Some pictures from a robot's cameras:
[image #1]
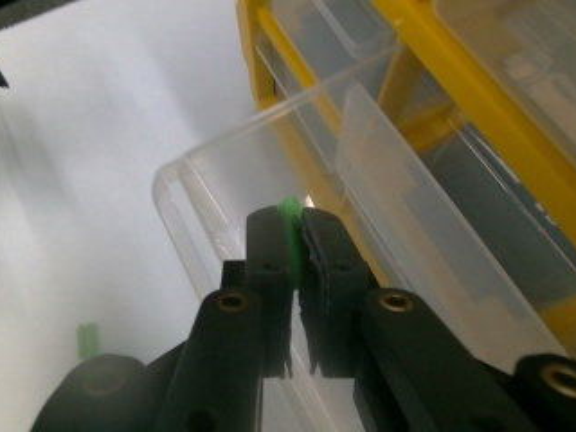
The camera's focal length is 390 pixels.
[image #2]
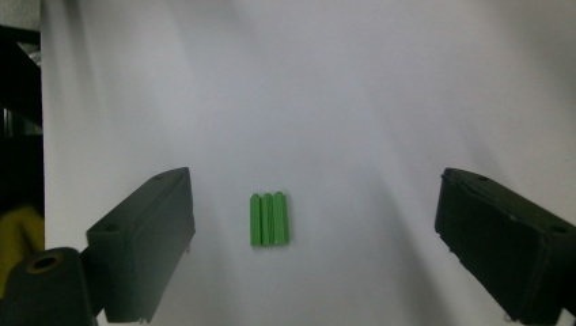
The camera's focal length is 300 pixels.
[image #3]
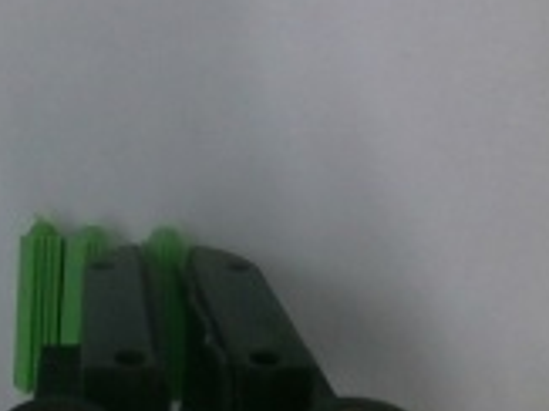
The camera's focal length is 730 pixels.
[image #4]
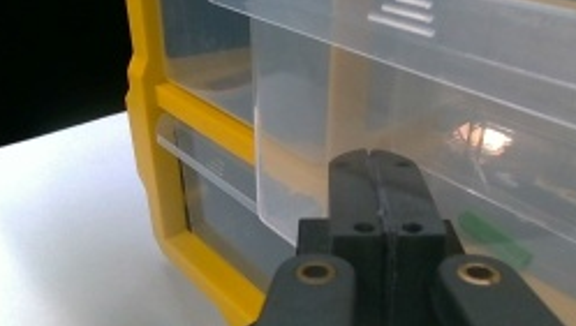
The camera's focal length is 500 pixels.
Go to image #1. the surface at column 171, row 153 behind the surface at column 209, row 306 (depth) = 11.0 in
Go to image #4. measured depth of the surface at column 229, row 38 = 8.0 in
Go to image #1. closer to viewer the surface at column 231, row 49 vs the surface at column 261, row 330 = The surface at column 261, row 330
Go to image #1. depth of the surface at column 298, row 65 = 9.2 in
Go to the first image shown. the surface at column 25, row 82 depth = 14.7 in
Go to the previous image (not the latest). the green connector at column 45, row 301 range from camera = 3.7 in
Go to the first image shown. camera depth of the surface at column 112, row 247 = 12.6 in
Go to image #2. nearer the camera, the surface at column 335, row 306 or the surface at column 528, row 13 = The surface at column 335, row 306
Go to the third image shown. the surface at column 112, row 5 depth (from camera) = 4.4 in
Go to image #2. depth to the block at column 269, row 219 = 5.9 in
